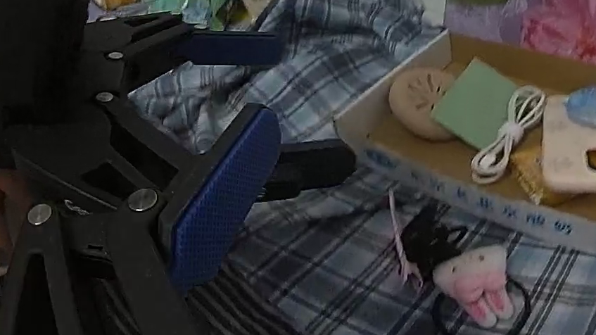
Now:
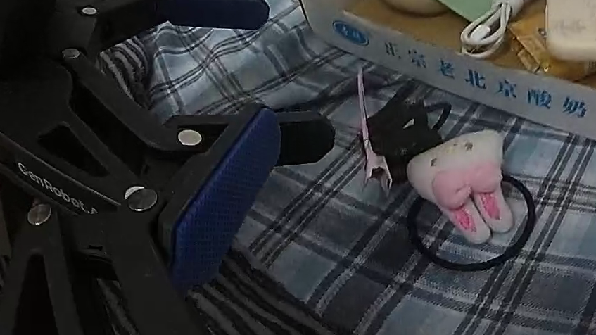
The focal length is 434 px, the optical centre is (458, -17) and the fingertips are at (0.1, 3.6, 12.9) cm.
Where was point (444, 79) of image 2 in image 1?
[459, 201]
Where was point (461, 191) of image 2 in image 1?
[476, 291]
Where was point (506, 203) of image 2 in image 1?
[508, 298]
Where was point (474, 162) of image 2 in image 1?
[486, 269]
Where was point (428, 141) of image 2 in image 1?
[449, 253]
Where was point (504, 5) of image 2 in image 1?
[507, 136]
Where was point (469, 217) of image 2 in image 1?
[481, 309]
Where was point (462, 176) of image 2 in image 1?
[476, 280]
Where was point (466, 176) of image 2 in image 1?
[480, 280]
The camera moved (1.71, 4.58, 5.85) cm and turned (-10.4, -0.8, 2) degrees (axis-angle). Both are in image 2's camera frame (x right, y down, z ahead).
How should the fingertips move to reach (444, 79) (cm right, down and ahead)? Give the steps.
Same point in image 1: (459, 201)
Lens distortion: too large to triangulate
Estimated depth ≈ 24.3 cm
Right of the camera = (x − centre x) × depth ÷ focal length = (444 − 458) × 24.3 ÷ 434 = -0.8 cm
Down from the camera = (y − centre y) × depth ÷ focal length = (79 − (-17)) × 24.3 ÷ 434 = 5.4 cm
Offset = (right, down, depth) − fingertips = (-0.8, 5.4, 24.3) − (0.1, 3.6, 12.9) = (-0.9, 1.8, 11.4) cm
Would closing now pinch that exact spot? no
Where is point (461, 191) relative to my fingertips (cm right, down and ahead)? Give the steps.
Same point in image 1: (476, 291)
Lens distortion: too large to triangulate
Estimated depth ≈ 16.4 cm
Right of the camera ≈ 0.2 cm
Down from the camera ≈ 8.6 cm
Offset = (right, down, depth) − fingertips = (0.2, 8.6, 16.4) − (0.1, 3.6, 12.9) = (0.1, 5.0, 3.5) cm
Would closing now pinch that exact spot? no
